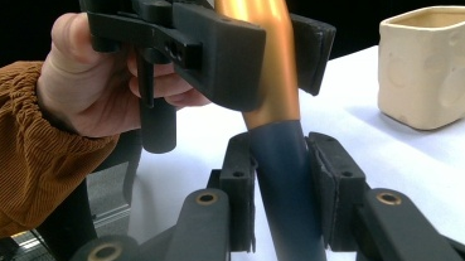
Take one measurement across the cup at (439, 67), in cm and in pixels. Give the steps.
True span ≈ 13.3 cm
Edge pixels: (439, 6), (439, 126)
Apparent span = 126 - 6 = 120 px
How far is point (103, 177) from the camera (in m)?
1.638
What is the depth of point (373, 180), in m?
0.247
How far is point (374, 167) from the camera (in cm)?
26.1
